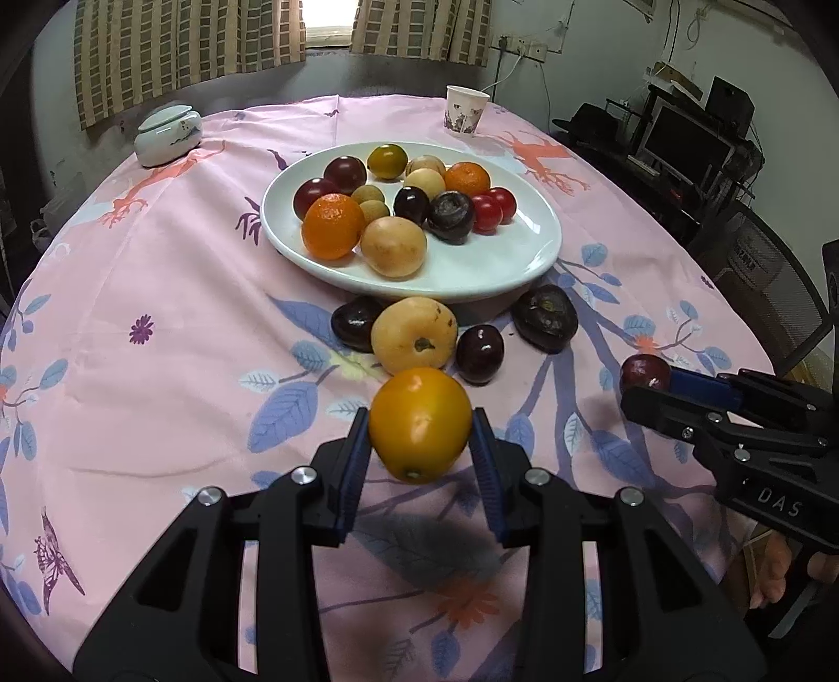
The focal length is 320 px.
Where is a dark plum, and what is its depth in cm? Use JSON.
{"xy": [479, 356], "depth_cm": 17.0}
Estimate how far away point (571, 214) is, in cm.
32.7
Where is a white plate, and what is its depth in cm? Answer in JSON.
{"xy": [485, 266], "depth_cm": 24.1}
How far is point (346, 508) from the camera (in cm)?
7.5
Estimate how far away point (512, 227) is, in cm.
28.2
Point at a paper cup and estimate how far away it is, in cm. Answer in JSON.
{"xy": [464, 103], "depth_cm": 40.9}
